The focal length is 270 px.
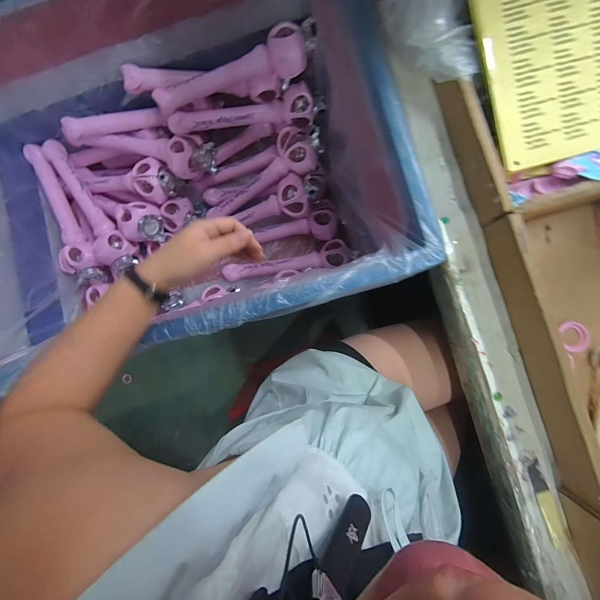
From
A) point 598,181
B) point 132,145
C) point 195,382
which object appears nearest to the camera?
point 598,181

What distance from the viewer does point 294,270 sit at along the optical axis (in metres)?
0.70

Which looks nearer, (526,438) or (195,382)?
(526,438)

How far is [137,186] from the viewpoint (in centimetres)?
68.0

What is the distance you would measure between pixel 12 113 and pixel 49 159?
10.6 cm

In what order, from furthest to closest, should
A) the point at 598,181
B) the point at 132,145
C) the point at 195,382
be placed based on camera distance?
the point at 195,382 > the point at 132,145 > the point at 598,181

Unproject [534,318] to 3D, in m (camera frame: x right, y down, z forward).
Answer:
(0.271, 0.022, 0.316)

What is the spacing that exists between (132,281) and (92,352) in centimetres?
8.5

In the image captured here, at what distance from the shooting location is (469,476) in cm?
49.2

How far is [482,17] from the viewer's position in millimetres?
306

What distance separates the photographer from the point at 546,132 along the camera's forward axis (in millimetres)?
321

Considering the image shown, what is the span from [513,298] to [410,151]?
0.743 ft

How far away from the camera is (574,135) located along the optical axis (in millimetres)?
326

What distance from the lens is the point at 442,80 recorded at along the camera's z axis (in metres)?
0.33

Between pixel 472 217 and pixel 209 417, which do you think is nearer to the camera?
pixel 472 217

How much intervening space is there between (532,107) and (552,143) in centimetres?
4.8

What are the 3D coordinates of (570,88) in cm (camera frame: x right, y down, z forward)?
(31.4, -24.5, 31.8)

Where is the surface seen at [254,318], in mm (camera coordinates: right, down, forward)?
(-61, 25, 365)

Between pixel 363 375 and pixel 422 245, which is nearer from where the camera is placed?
pixel 422 245

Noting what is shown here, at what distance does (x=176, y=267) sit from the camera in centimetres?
29.2

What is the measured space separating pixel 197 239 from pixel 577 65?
477 mm

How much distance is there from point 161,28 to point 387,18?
454mm

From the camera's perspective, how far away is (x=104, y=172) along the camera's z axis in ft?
2.57
